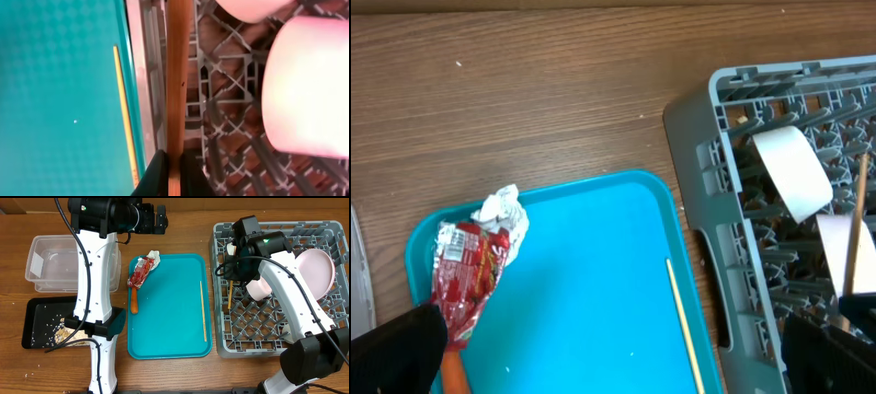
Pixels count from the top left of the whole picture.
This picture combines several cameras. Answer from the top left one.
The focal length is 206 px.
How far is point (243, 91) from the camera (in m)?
0.240
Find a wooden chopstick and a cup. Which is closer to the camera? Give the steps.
Wooden chopstick: at (178, 69), depth ≈ 7.8 cm
Cup: at (317, 88), depth ≈ 13.3 cm
Comparison: 7.8 < 13.3
Closer: wooden chopstick
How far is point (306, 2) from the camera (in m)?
0.213
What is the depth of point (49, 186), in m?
0.312
